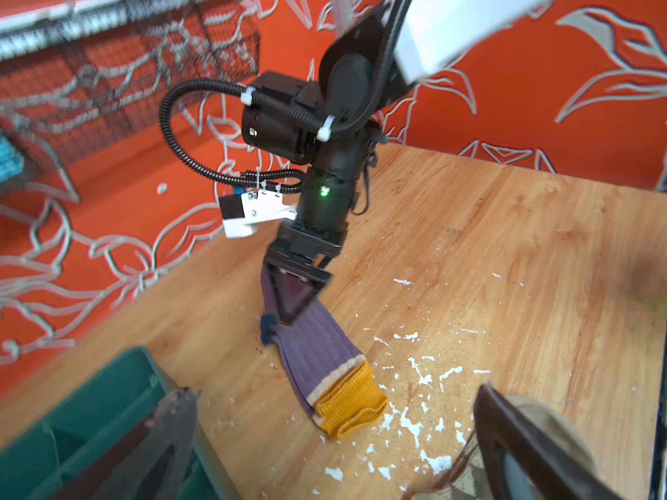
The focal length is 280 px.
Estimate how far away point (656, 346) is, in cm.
32.2
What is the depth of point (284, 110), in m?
0.26
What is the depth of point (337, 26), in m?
0.74
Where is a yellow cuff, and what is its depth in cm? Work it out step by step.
Position in the image: (351, 405)
Edges: (320, 426), (376, 385)
Size in pixels = sqrt((376 - 320)**2 + (426 - 385)**2) = 69 px
Real size ~ 8.0 cm
Depth = focal length * real size / size in pixels = 280 * 8.0 / 69 = 32.5 cm
